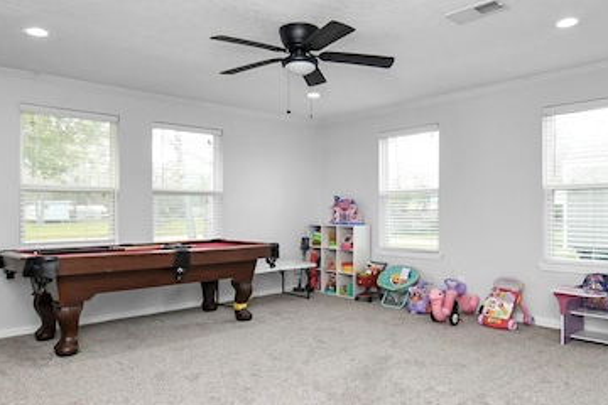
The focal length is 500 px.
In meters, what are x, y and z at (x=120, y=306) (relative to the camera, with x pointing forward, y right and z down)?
(5.34, -1.94, 1.10)

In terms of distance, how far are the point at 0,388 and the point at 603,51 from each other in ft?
16.9

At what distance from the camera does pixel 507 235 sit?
202 inches

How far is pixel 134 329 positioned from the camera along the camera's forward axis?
4.85 meters

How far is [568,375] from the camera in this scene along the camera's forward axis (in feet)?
11.2

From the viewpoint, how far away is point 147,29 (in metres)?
3.70

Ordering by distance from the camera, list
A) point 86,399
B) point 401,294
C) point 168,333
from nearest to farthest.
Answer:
1. point 86,399
2. point 168,333
3. point 401,294

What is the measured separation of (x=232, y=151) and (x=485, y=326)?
360 cm

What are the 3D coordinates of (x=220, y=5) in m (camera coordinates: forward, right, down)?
(3.25, -0.53, -1.26)

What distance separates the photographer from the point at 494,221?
5.25m

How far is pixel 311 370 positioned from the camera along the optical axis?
358 centimetres

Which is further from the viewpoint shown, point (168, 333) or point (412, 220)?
point (412, 220)

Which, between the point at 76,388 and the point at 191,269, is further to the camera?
the point at 191,269

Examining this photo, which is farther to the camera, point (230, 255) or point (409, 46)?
point (230, 255)

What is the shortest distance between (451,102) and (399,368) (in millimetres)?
3263

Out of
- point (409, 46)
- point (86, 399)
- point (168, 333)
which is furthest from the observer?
point (168, 333)

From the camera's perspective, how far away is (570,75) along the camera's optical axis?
465 cm

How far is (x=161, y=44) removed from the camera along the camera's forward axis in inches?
158

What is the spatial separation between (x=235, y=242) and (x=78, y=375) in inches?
104

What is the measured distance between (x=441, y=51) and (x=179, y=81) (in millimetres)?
2604

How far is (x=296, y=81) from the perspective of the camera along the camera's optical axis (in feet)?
16.6

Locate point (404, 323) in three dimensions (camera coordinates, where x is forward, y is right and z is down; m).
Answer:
(5.03, 1.02, 1.23)

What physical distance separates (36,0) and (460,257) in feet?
14.9
